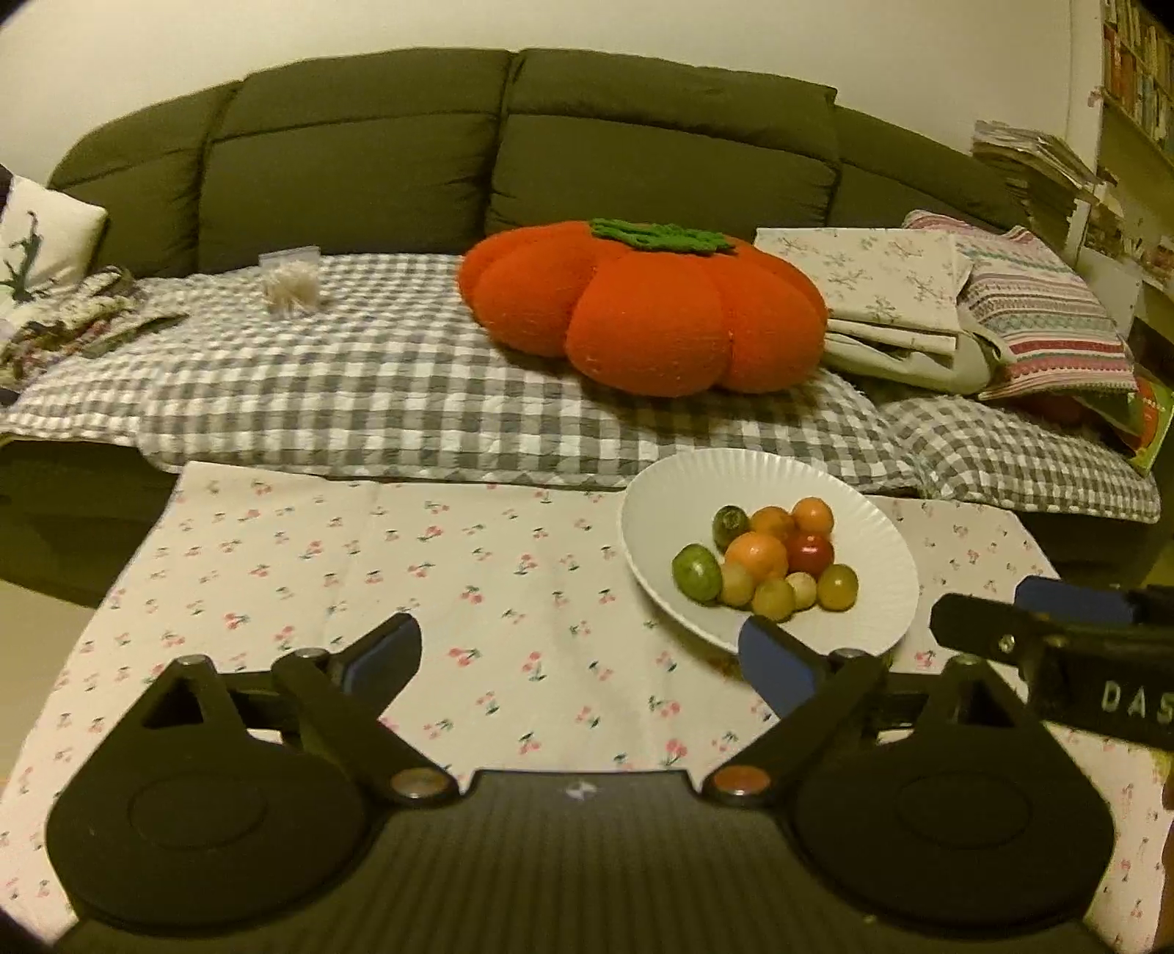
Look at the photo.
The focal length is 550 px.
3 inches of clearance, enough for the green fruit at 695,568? yes
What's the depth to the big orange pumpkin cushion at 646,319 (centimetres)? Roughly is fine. The depth is 39 centimetres.
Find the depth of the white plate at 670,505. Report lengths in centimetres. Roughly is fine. Estimated at 38 centimetres.
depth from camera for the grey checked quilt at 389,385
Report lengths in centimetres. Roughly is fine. About 42 centimetres.
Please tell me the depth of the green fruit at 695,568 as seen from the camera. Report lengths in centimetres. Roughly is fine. It's about 31 centimetres away.
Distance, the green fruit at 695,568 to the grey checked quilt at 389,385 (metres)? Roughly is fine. The distance is about 0.28 metres.
